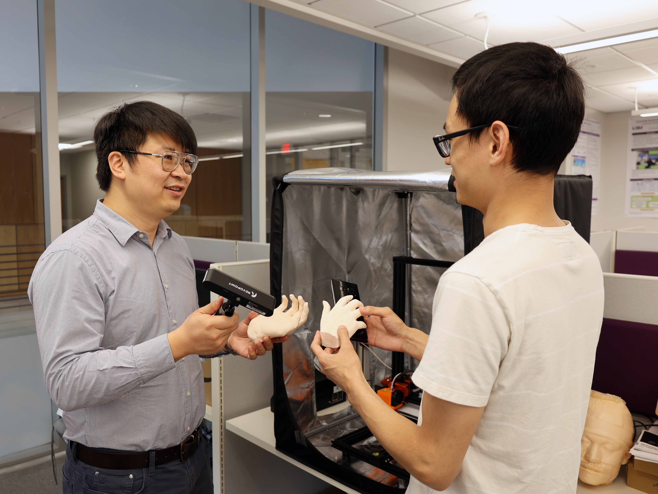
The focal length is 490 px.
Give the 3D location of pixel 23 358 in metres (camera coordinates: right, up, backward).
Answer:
(-1.71, -0.63, -2.72)

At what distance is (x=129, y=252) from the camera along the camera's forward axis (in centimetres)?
117

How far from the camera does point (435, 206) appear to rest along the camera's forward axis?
182 cm

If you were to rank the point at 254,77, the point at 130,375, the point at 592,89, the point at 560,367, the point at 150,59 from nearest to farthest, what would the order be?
the point at 560,367 → the point at 130,375 → the point at 150,59 → the point at 254,77 → the point at 592,89

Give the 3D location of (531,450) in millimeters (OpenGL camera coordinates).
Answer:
(296, -298, -731)

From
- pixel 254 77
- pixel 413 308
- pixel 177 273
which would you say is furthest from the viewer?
pixel 254 77

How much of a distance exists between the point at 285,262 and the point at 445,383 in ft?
3.18

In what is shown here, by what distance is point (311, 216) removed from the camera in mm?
1662

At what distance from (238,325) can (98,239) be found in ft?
1.36

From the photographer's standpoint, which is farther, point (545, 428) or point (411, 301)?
point (411, 301)

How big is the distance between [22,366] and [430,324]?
2.29 m

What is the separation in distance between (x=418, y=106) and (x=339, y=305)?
4.45 metres

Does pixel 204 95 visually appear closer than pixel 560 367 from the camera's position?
No

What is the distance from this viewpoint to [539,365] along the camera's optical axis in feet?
2.31

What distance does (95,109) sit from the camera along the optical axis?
2903 mm

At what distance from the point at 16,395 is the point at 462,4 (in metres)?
3.54

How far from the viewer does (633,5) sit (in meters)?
3.16

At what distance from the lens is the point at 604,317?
1.77 meters

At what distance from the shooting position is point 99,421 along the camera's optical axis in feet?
3.62

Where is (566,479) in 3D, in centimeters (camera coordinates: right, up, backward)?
(38, -37, -79)

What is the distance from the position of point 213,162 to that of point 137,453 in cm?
285

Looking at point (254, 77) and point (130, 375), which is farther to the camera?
point (254, 77)

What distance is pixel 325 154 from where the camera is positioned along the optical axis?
14.8 feet
